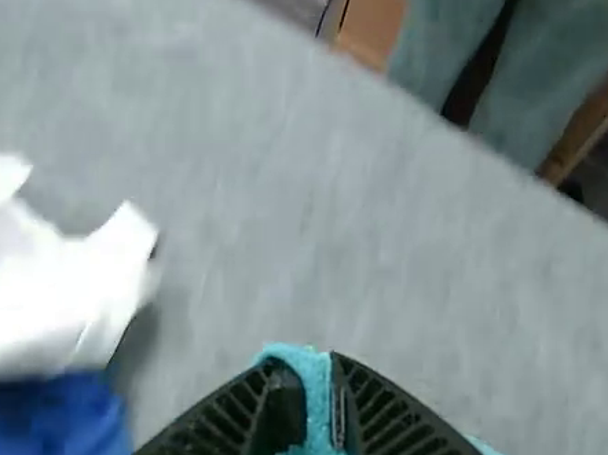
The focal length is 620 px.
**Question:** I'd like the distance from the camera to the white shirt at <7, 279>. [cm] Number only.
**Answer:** 25.6

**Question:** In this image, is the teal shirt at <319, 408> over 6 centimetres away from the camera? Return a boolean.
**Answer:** True

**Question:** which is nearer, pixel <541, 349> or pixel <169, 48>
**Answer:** pixel <541, 349>

